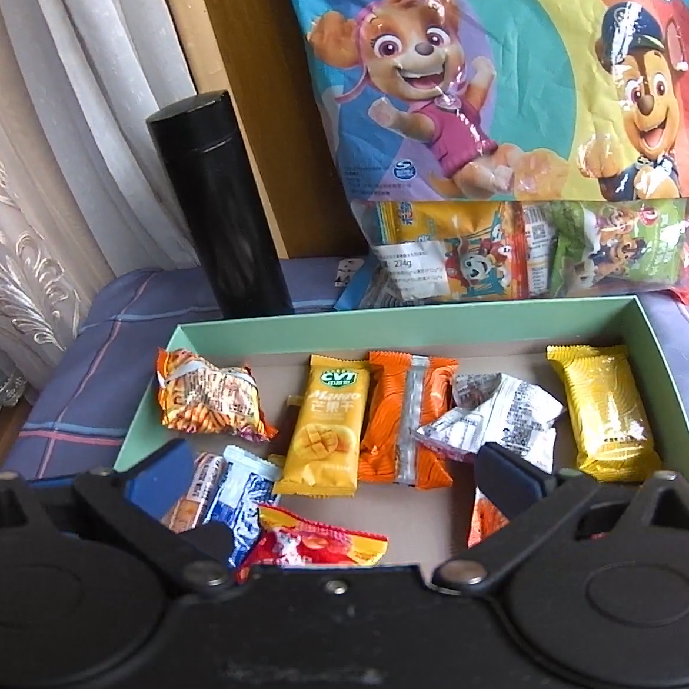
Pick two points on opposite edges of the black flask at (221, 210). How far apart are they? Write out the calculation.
Actual size ≈ 6.0 cm
Opposite edges: (185, 222), (260, 199)
Apparent size = sqrt((260 - 185)^2 + (222 - 199)^2) = 78 px
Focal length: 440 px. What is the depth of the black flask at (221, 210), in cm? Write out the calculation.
Depth = focal length * actual size / apparent size = 440 * 6.0 / 78 = 33.8 cm
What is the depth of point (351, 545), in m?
0.229
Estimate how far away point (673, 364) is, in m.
0.277
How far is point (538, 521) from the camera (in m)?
0.066
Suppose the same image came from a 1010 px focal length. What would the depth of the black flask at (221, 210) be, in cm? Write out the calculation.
Depth = focal length * actual size / apparent size = 1010 * 6.0 / 78 = 77.7 cm
